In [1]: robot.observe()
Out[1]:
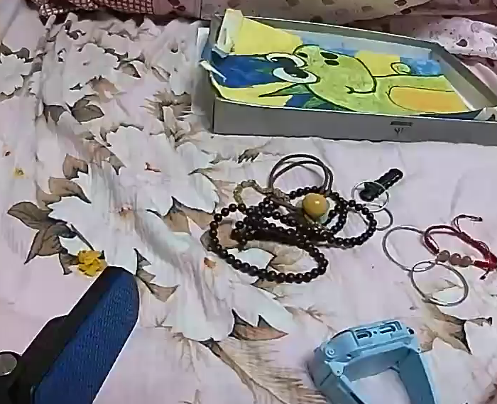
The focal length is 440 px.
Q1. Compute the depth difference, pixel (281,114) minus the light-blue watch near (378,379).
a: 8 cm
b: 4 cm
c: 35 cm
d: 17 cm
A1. d: 17 cm

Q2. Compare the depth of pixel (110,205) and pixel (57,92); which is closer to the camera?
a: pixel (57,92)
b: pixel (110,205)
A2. b: pixel (110,205)

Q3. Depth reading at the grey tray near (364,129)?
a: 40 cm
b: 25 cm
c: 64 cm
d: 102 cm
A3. a: 40 cm

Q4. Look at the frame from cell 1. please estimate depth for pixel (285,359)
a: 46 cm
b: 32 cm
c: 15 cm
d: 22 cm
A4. d: 22 cm

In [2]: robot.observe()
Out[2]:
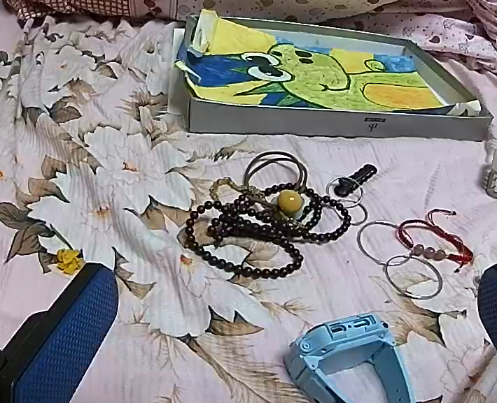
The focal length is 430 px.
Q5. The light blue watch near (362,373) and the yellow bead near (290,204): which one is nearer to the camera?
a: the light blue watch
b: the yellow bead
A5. a: the light blue watch

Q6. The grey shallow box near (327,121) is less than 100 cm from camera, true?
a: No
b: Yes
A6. b: Yes

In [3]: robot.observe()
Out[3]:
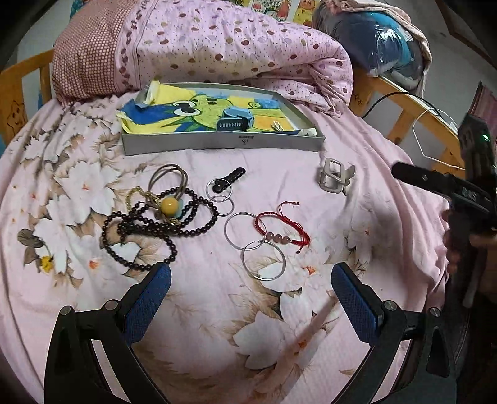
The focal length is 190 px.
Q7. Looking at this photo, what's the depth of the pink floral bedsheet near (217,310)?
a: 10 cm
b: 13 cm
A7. b: 13 cm

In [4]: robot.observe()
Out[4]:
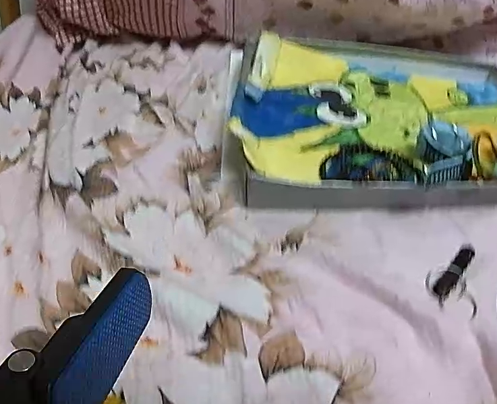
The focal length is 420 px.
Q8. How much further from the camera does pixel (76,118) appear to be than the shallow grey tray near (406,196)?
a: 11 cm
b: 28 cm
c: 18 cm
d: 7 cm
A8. d: 7 cm

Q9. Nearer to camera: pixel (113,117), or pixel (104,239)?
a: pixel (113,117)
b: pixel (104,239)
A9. b: pixel (104,239)

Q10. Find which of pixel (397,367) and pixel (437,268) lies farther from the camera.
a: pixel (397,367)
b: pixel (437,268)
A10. b: pixel (437,268)

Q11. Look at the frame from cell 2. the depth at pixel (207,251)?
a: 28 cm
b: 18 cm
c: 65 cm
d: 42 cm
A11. a: 28 cm

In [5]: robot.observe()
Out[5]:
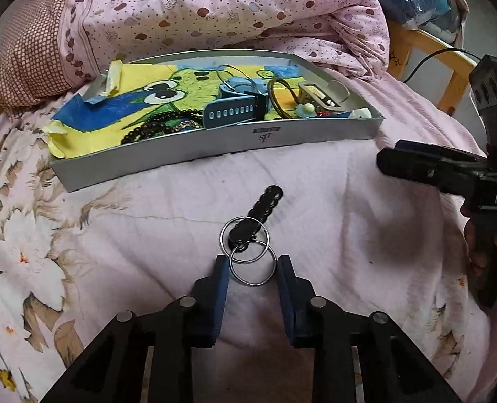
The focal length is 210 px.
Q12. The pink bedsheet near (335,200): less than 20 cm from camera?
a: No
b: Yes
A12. b: Yes

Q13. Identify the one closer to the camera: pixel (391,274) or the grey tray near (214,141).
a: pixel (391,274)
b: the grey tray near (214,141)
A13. a: pixel (391,274)

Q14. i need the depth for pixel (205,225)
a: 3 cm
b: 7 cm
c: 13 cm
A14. c: 13 cm

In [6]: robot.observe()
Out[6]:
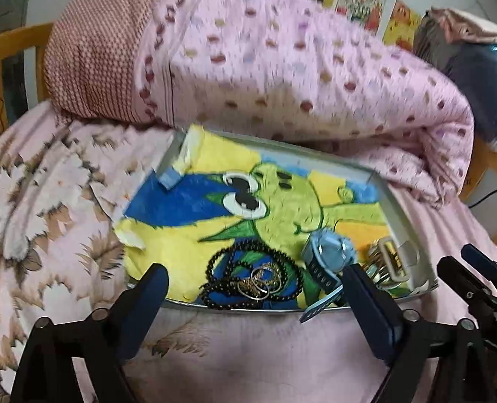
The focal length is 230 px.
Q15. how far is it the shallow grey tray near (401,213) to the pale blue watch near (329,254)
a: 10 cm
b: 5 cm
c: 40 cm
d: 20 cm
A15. d: 20 cm

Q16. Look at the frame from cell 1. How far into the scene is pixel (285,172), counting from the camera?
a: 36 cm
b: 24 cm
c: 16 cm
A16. a: 36 cm

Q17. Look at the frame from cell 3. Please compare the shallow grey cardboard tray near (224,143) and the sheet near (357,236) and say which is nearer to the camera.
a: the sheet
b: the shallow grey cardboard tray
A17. a: the sheet

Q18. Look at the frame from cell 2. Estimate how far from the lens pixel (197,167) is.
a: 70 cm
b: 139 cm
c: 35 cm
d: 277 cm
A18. c: 35 cm

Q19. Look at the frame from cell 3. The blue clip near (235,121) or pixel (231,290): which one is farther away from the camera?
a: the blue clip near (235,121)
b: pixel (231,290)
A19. a: the blue clip near (235,121)

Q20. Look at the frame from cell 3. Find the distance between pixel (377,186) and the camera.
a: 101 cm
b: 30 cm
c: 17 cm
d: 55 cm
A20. b: 30 cm

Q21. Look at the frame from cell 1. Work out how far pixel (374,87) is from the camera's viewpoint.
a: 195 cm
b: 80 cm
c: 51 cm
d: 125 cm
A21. c: 51 cm

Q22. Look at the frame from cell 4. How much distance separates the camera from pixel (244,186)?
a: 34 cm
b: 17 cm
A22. a: 34 cm

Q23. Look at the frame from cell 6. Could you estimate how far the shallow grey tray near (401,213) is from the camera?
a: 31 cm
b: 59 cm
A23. a: 31 cm

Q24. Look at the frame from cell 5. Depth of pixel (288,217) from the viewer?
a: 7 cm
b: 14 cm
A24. b: 14 cm

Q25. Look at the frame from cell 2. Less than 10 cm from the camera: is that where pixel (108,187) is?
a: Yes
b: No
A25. b: No

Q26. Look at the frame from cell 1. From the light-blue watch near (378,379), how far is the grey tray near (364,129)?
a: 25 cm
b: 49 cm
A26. a: 25 cm

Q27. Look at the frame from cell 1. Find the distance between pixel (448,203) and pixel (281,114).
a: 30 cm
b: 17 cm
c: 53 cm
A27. b: 17 cm

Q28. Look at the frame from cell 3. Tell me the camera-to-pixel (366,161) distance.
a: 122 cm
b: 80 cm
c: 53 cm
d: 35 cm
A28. d: 35 cm

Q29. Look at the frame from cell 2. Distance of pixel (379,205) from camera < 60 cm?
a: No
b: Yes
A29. b: Yes

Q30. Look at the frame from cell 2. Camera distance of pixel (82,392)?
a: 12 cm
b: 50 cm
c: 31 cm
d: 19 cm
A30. d: 19 cm

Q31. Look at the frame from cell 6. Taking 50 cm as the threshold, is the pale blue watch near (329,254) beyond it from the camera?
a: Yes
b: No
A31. b: No

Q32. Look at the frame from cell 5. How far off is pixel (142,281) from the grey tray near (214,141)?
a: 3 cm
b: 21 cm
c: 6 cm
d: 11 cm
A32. d: 11 cm

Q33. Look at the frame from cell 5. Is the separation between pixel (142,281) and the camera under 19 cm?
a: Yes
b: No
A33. a: Yes

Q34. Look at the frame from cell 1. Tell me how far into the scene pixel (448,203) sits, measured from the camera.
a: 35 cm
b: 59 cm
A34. a: 35 cm

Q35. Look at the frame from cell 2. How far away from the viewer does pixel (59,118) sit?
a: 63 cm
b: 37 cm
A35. b: 37 cm

